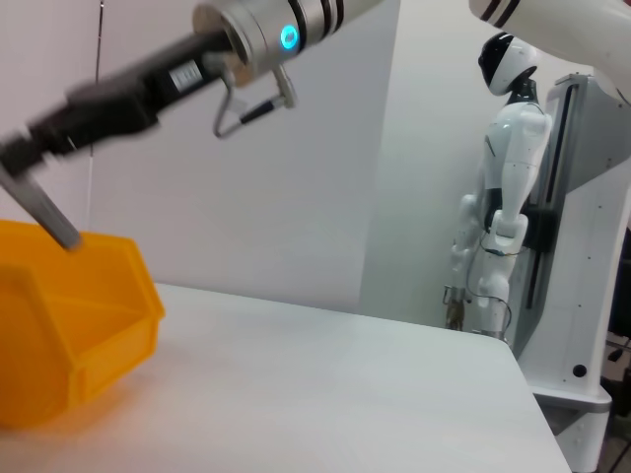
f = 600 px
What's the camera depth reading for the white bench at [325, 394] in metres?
0.53 m.
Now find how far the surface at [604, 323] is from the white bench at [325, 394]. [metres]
1.63 m or so.
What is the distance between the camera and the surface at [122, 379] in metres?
0.51 m from the camera.
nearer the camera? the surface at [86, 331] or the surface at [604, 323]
It's the surface at [86, 331].
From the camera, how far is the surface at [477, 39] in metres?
Depth: 2.20 m.
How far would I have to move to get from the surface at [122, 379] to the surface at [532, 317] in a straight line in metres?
Around 1.66 m, point to point.
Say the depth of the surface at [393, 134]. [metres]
Close to 2.29 m.
